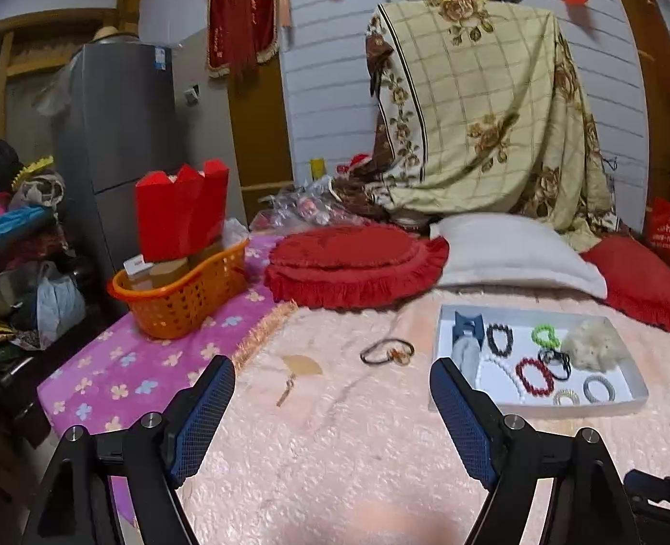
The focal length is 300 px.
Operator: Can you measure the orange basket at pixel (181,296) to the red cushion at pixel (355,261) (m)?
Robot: 0.33
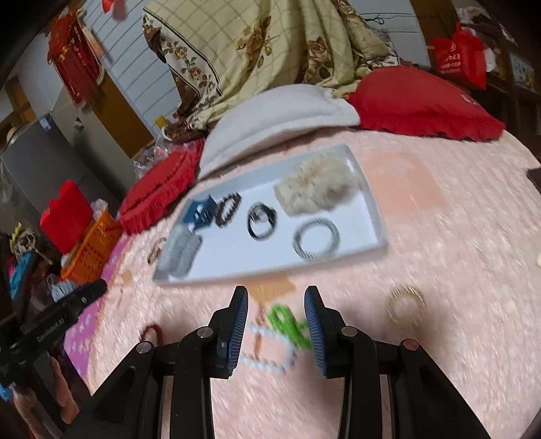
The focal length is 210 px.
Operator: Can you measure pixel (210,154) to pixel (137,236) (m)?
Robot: 0.33
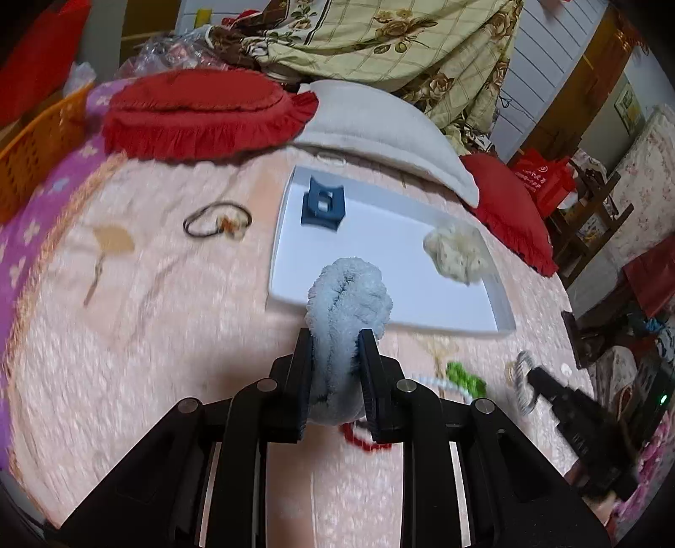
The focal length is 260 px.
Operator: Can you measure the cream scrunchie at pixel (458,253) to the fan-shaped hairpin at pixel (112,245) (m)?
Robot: 0.44
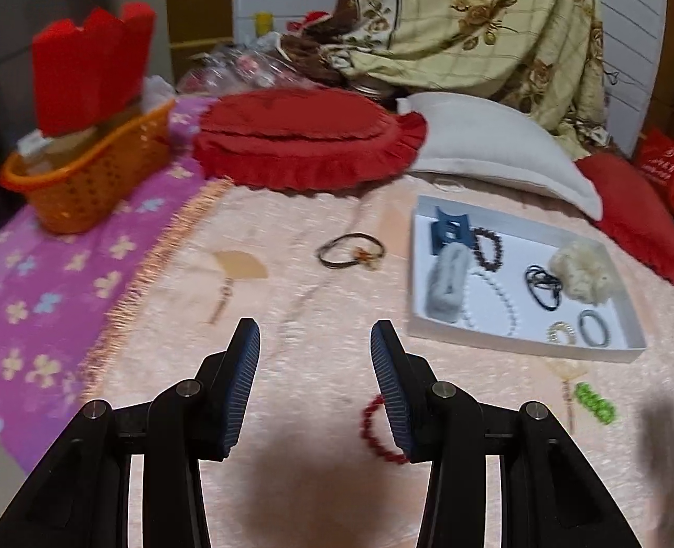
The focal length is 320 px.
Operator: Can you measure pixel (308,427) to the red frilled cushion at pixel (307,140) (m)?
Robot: 0.36
